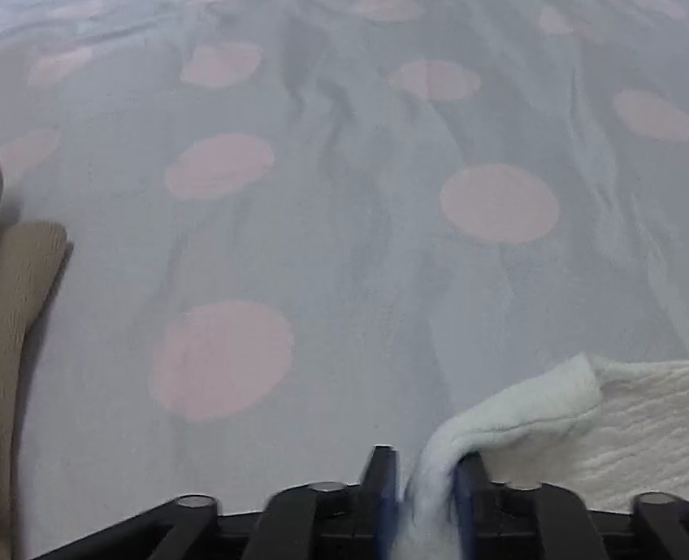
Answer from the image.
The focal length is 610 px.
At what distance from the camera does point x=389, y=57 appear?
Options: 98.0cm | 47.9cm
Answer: 47.9cm
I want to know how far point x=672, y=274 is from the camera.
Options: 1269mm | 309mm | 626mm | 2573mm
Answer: 309mm
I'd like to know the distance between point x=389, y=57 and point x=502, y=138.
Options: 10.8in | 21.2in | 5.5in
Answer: 5.5in
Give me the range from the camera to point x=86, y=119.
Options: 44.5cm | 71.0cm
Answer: 44.5cm
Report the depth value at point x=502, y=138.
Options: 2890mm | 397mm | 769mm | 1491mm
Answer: 397mm
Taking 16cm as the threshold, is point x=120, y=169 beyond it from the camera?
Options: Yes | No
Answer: Yes
